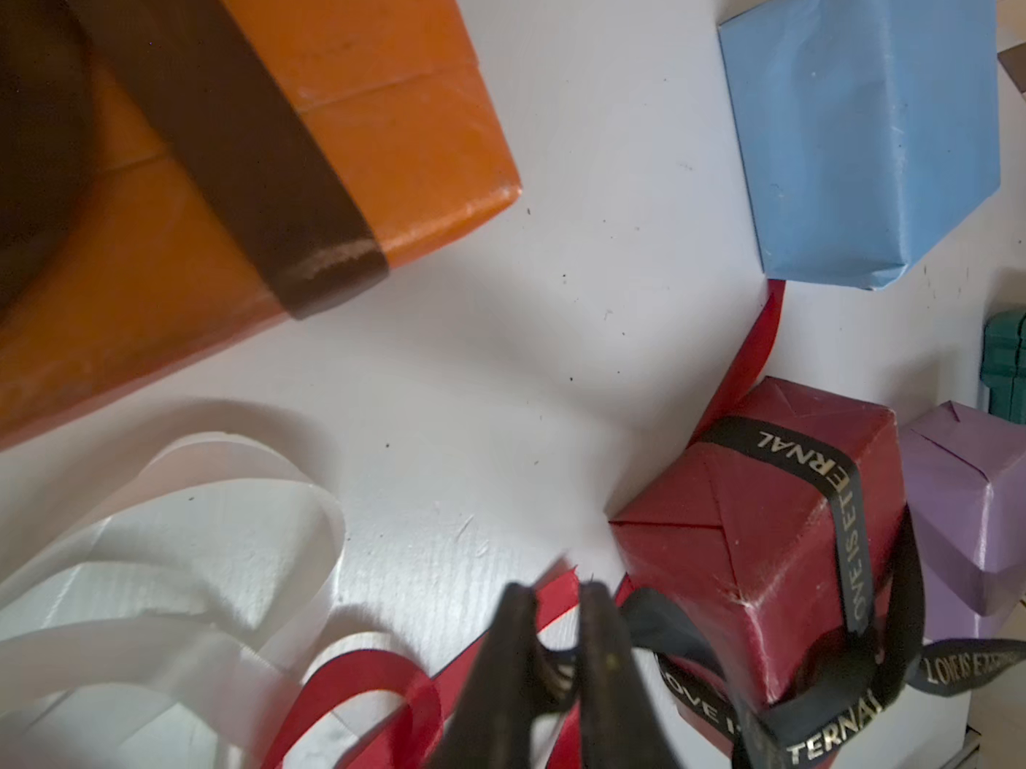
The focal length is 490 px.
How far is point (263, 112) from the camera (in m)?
0.086
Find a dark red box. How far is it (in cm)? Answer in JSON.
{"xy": [722, 533], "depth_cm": 21.3}
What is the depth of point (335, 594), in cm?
17.4
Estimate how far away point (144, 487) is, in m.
0.142
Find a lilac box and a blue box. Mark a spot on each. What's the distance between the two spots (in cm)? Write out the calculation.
Lilac box: pixel (975, 460), depth ≈ 34.8 cm
Blue box: pixel (862, 59), depth ≈ 21.0 cm
Gap in the image plane ≈ 25.7 cm
Depth gap = 34.8 - 21.0 = 13.8 cm
Distance = sqrt(gap in the image plane^2 + depth gap^2) = sqrt(25.7^2 + 13.8^2) = 29.2 cm
